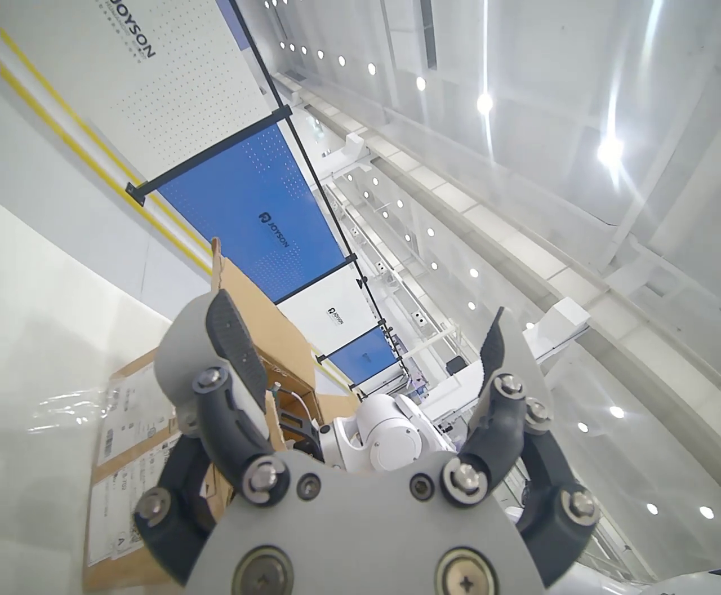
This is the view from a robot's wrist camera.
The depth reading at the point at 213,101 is 5 feet.
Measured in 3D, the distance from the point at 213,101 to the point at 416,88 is 26 feet.
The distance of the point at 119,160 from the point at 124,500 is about 7 feet.
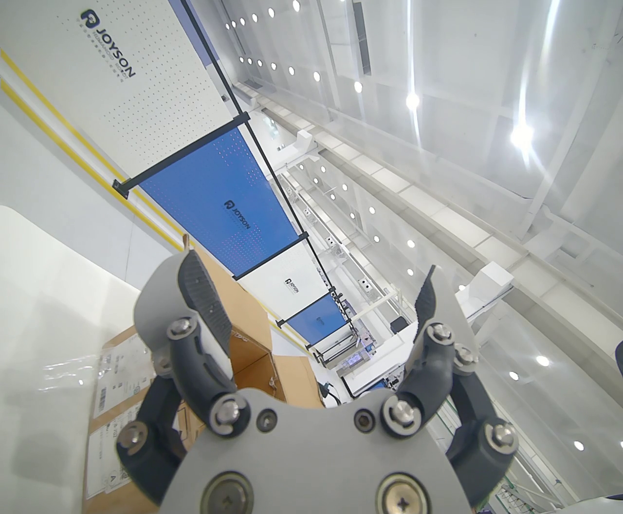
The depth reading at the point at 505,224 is 21 feet.
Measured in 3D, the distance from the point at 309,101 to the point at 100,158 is 31 feet.
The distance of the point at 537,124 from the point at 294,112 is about 27 feet.
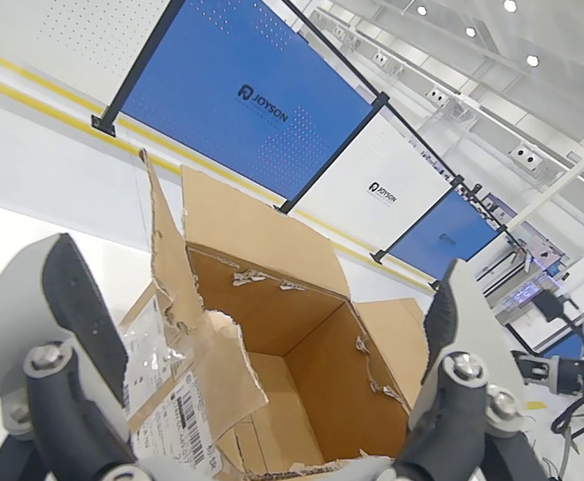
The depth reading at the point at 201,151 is 8 feet.
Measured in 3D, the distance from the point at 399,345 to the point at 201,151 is 7 feet.
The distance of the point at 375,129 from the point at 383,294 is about 5 feet.
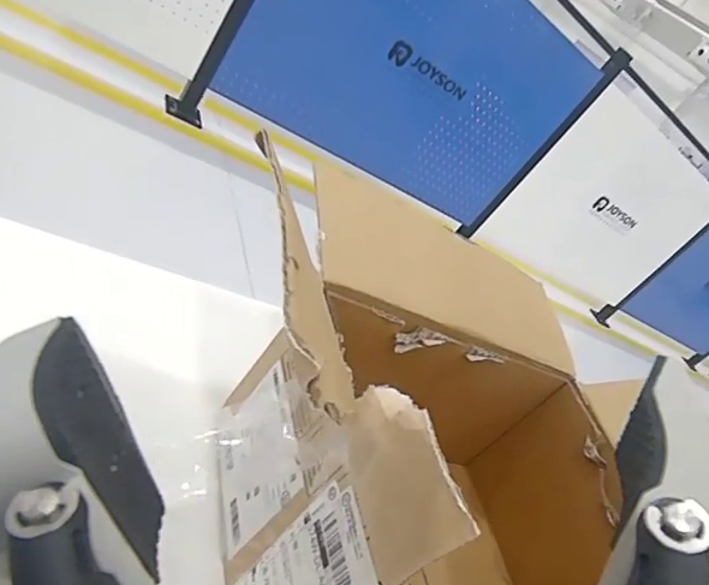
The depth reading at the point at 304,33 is 7 feet.
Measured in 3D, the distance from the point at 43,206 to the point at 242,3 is 3 feet.
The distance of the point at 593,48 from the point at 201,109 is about 5 feet.
